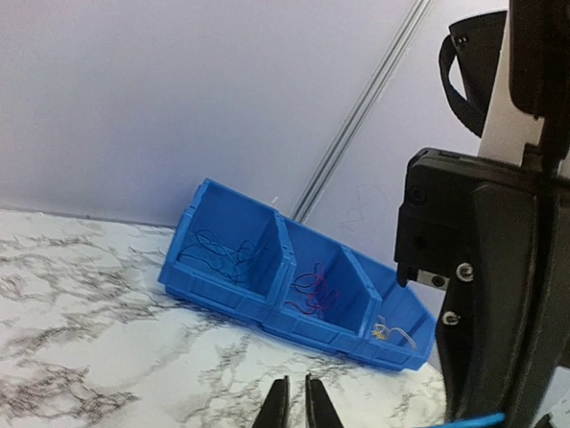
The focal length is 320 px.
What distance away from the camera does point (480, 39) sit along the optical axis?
0.423 ft

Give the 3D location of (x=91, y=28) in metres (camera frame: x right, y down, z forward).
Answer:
(-0.264, -0.254, 0.338)

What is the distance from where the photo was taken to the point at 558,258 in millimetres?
59

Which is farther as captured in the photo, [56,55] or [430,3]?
[430,3]

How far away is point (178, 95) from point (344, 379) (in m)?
0.51

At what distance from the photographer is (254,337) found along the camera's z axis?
0.43 meters

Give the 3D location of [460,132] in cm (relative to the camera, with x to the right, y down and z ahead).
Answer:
(40.6, -19.2, 66.4)

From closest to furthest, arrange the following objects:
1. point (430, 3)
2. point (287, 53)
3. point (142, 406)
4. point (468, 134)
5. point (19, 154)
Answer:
1. point (142, 406)
2. point (19, 154)
3. point (287, 53)
4. point (468, 134)
5. point (430, 3)

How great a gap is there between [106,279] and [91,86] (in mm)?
271

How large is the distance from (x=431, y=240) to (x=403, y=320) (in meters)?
0.54

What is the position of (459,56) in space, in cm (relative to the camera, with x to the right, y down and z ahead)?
(9.3, -8.6, 14.4)

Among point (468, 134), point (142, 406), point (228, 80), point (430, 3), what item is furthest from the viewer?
point (430, 3)

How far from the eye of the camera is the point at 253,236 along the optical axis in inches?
24.36

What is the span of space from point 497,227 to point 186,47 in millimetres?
510

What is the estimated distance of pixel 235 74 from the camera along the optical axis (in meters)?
0.54

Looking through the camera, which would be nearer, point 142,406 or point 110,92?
point 142,406

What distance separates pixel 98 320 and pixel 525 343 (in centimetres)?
37.1

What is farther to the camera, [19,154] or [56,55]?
[19,154]

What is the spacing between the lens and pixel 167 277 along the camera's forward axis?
0.39m

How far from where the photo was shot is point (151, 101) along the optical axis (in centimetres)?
46.4

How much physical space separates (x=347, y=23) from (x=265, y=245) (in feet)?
1.70

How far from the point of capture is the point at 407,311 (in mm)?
580

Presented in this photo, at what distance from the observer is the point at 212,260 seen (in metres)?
0.55
